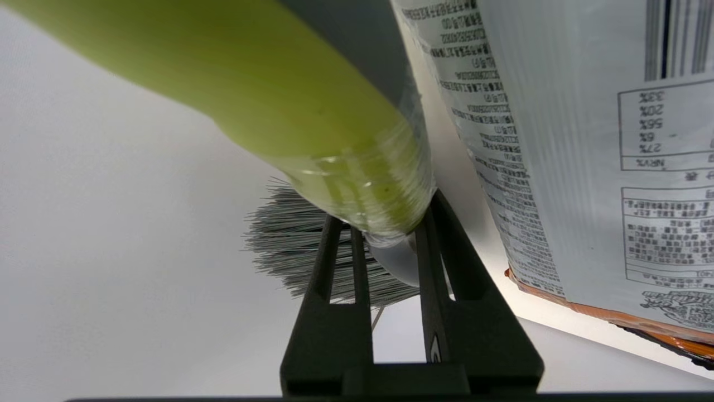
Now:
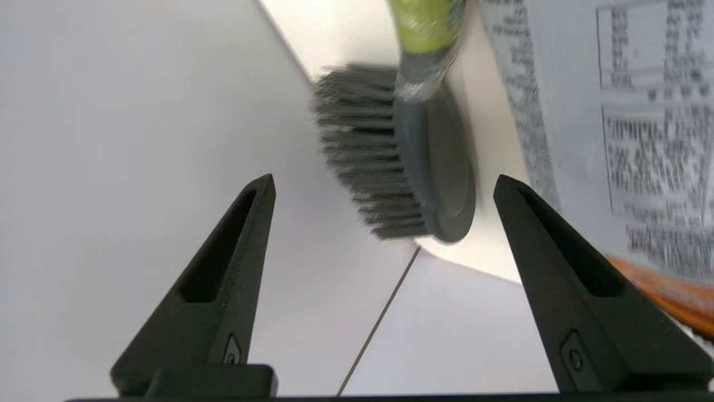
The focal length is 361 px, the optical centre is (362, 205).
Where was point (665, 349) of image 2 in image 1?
on the gripper
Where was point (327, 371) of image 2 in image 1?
out of view
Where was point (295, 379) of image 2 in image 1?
out of view
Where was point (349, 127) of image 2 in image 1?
moved
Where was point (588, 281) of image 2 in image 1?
on the gripper
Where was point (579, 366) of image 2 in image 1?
on the gripper
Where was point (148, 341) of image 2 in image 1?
on the gripper
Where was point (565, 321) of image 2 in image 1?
on the gripper
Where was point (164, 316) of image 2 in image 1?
on the gripper
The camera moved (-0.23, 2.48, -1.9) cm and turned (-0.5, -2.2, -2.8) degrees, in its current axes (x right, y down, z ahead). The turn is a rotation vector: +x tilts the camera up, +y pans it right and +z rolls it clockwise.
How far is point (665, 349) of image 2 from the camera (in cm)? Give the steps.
Same point in image 1: it moves with the camera, so can't triangulate
Estimated depth ≈ 6.4 cm
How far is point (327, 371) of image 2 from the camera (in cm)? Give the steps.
Same point in image 1: out of view, so can't triangulate
Estimated depth ≈ 34.7 cm
